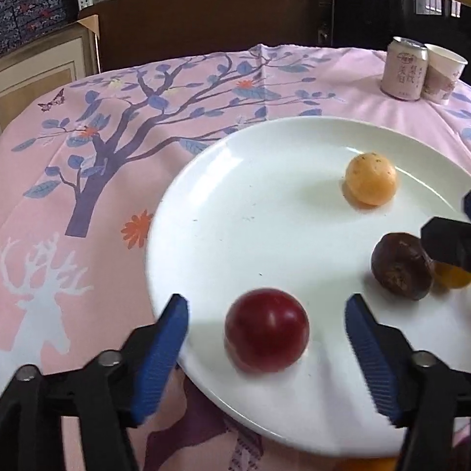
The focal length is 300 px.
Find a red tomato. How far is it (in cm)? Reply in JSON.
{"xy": [266, 327], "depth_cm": 12.1}
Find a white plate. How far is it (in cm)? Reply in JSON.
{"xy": [258, 210], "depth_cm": 21.8}
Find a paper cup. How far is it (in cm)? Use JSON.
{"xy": [445, 65], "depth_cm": 34.2}
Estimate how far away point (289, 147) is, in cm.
24.9
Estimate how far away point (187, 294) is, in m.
0.157
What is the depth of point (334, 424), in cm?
11.2
